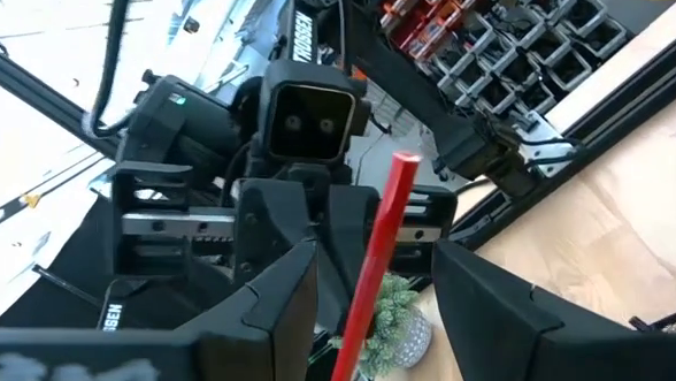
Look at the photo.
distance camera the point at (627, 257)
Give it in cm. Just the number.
37.5
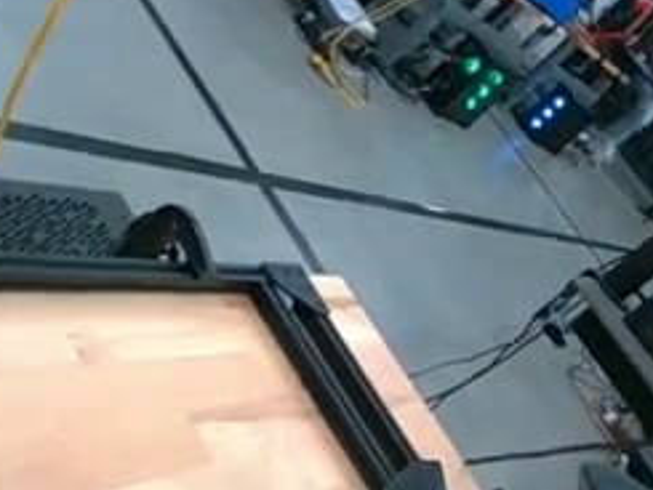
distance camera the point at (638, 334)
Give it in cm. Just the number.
114.0
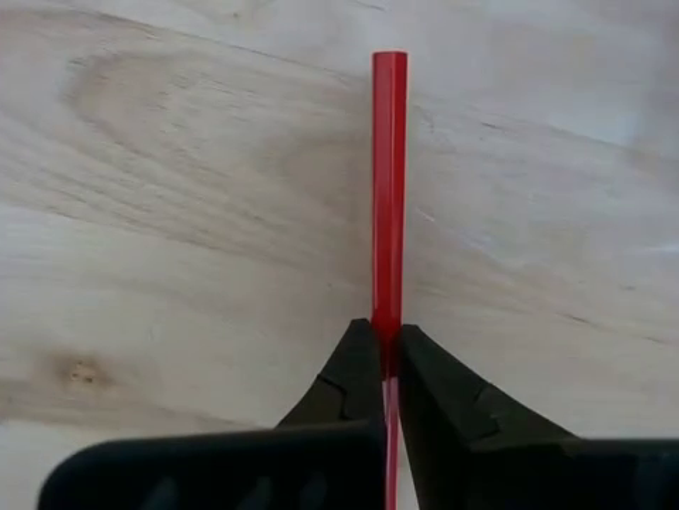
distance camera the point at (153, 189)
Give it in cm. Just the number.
11.2
